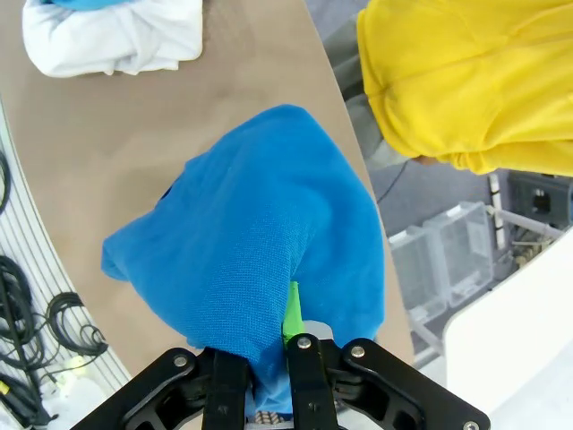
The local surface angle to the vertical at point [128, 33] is 45 deg.
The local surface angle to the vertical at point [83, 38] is 64 deg.
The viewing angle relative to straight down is 16 deg.
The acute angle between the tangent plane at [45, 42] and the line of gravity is 87 deg.
